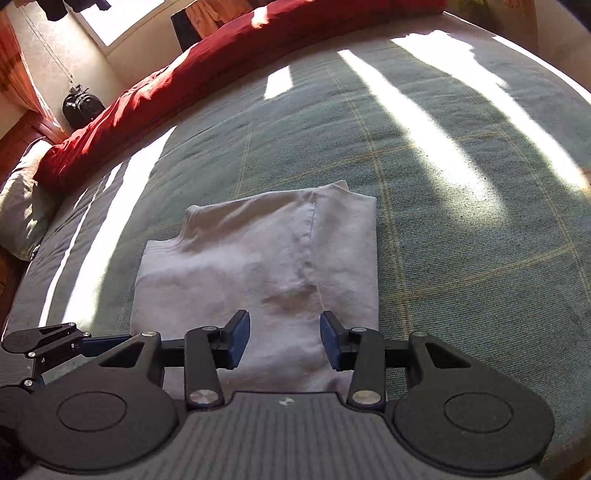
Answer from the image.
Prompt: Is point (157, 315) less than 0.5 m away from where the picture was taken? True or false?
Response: true

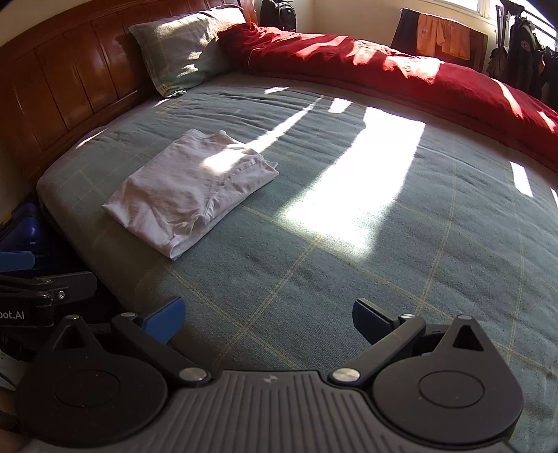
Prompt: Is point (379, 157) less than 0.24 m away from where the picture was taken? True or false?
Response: false

